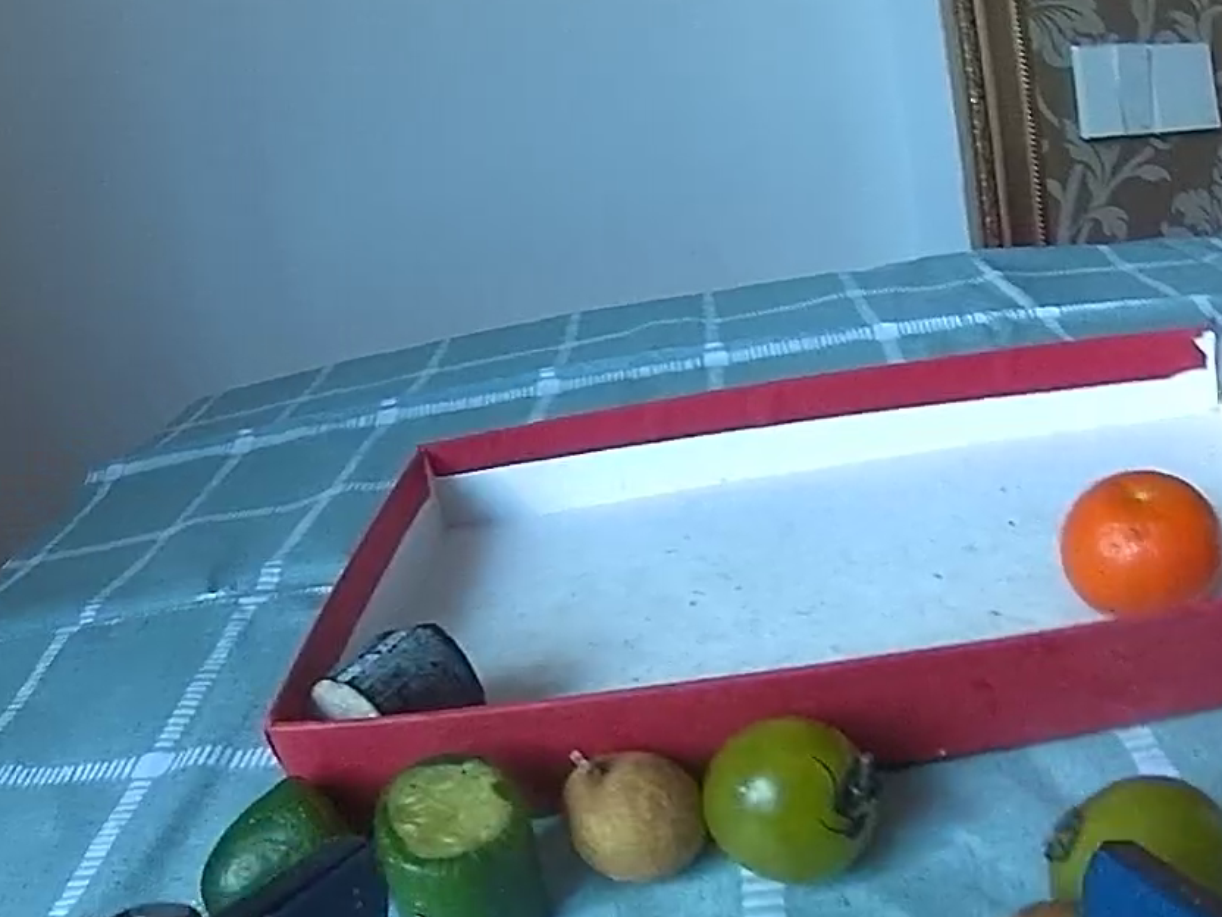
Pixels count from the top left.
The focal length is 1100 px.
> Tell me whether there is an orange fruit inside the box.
Yes, there is.
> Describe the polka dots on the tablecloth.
The tablecloth doesn't have polka dots; it has a pattern of pale crossing lines on blue-green.
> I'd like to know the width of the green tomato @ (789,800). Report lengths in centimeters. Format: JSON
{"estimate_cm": 3.4}
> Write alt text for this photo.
A shallow red box with a white interior sits on a checked tablecloth, with fruits and vegetables in and in front of it.
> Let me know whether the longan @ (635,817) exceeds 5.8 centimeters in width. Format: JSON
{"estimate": false}
